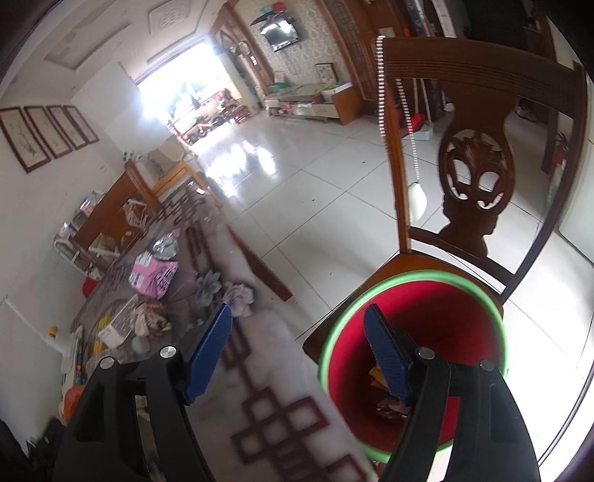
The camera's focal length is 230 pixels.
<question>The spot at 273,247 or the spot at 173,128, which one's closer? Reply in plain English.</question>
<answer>Should be the spot at 273,247.</answer>
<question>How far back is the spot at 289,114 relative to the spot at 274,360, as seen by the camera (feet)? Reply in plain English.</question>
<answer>Around 8.8 feet, I think.</answer>
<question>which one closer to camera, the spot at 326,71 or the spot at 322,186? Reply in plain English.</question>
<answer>It's the spot at 322,186.</answer>
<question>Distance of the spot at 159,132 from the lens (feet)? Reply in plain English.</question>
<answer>It's roughly 9.1 feet from the lens.</answer>
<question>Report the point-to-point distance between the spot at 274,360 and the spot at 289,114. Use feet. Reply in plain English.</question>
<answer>It's about 11.2 feet.</answer>
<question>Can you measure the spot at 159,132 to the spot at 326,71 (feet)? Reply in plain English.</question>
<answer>I get 8.7 feet.</answer>
